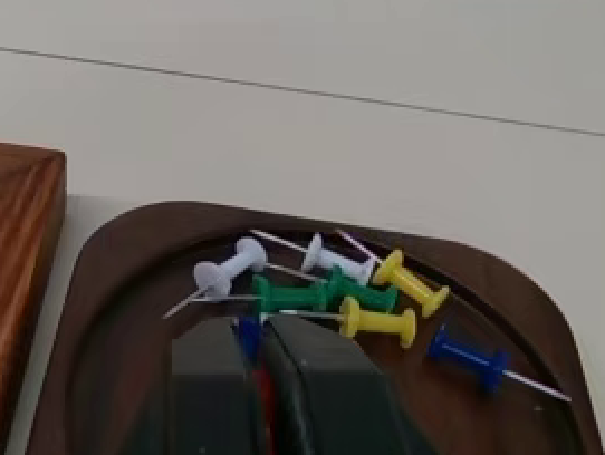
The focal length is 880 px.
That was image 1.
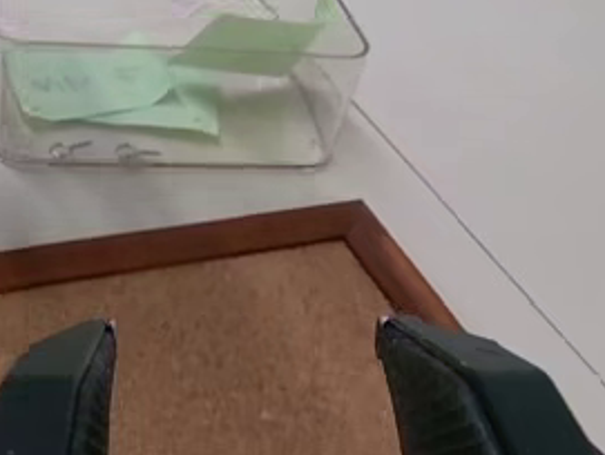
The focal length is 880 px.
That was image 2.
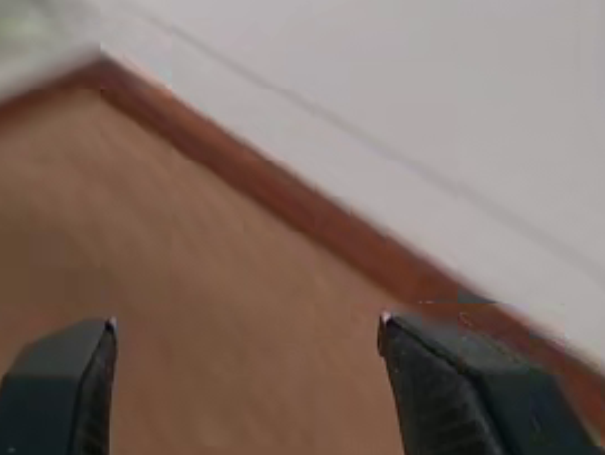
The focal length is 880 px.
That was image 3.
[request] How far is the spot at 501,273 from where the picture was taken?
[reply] About 11.2 inches
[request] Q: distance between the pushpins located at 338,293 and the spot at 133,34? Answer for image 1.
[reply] About 4.1 inches
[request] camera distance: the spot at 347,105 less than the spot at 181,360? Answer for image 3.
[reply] No
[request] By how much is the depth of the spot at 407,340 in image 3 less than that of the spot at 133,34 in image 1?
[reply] 5.4 inches
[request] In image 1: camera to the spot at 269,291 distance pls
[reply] About 6.2 inches
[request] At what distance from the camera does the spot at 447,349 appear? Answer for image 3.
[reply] About 3.4 inches
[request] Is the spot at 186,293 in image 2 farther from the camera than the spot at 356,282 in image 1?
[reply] Yes
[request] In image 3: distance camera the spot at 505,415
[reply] About 2.9 inches
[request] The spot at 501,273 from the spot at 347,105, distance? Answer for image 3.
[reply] About 4.0 inches
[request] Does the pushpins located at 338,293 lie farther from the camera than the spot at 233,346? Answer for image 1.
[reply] Yes
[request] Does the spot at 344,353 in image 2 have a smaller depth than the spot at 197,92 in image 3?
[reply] Yes
